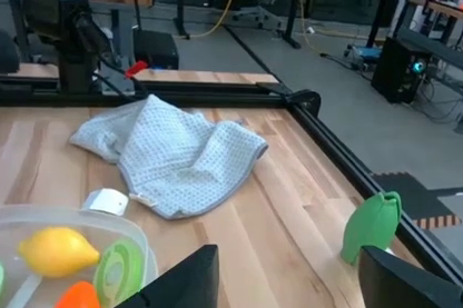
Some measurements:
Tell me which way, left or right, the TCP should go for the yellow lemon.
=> Left.
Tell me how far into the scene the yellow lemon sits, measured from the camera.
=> 29.9 centimeters.
